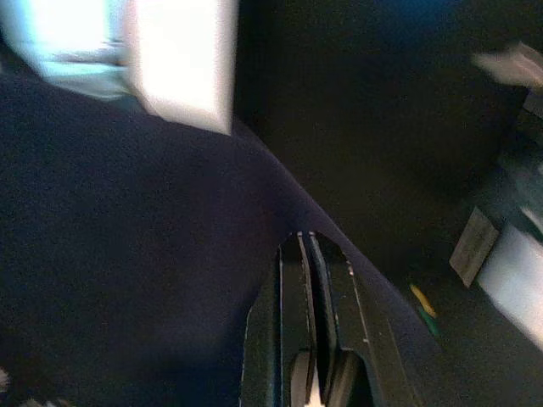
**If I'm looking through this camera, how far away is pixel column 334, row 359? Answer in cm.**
The camera sees pixel column 334, row 359 at a depth of 6.7 centimeters.

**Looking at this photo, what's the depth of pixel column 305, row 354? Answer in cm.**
The range from the camera to pixel column 305, row 354 is 6.6 centimeters.

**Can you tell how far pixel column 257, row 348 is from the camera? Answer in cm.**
In this image, the depth of pixel column 257, row 348 is roughly 6.9 centimeters.

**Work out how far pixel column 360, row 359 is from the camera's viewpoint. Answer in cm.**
The distance from the camera to pixel column 360, row 359 is 6.4 centimeters.

